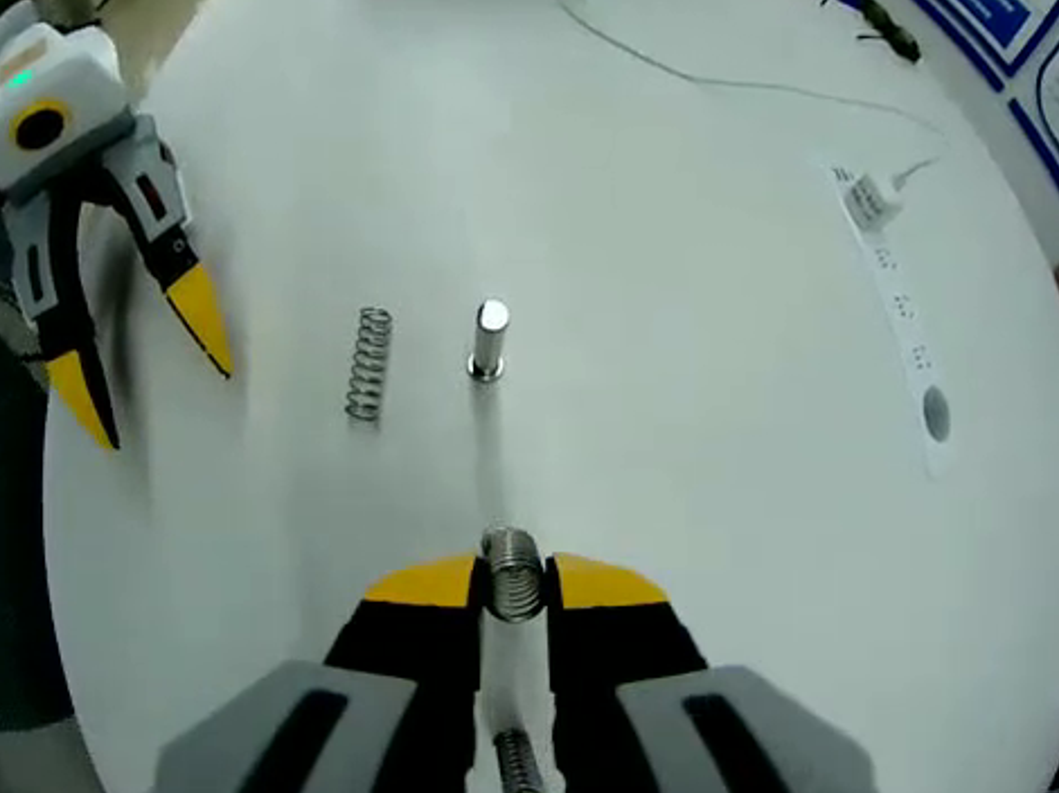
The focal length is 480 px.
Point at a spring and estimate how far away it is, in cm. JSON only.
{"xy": [377, 323], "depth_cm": 21.6}
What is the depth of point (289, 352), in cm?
21.5
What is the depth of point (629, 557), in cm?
19.6
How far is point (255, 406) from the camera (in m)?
0.203
